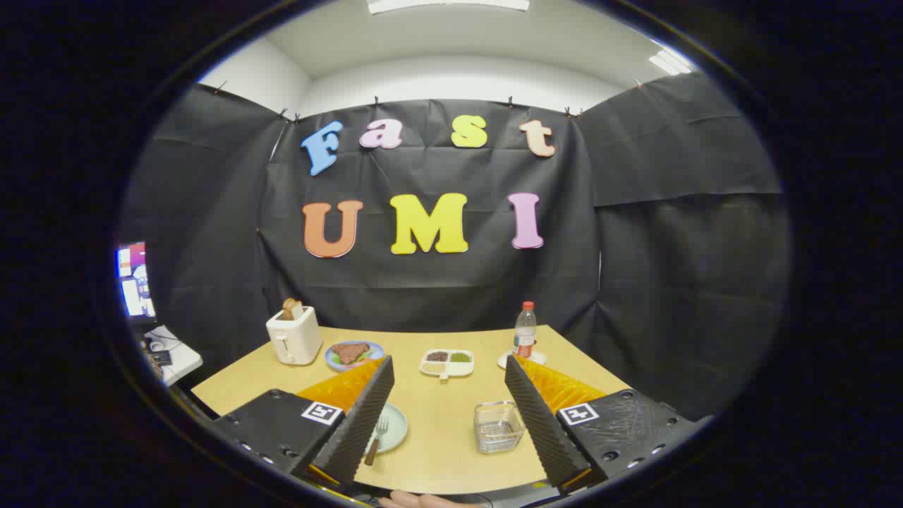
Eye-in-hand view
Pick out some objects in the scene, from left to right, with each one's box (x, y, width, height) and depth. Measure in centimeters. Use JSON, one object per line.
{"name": "white toaster", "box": [266, 306, 56, 59], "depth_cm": 49.6}
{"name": "colorful foam letter", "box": [301, 121, 42, 55], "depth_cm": 87.7}
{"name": "colorful foam letter", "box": [302, 200, 61, 58], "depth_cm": 93.4}
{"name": "brown steak", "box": [332, 343, 38, 22], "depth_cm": 60.7}
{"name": "colorful foam letter", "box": [360, 119, 42, 30], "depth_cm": 91.7}
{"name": "colorful foam letter", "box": [390, 193, 78, 62], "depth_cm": 100.6}
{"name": "white divided sauce dish", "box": [420, 349, 54, 33], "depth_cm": 58.7}
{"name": "colorful foam letter", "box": [451, 115, 36, 32], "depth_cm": 94.7}
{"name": "colorful foam letter", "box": [508, 193, 35, 56], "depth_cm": 102.1}
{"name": "plastic bottle", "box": [514, 301, 22, 57], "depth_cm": 59.3}
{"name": "colorful foam letter", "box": [519, 120, 37, 37], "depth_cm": 95.1}

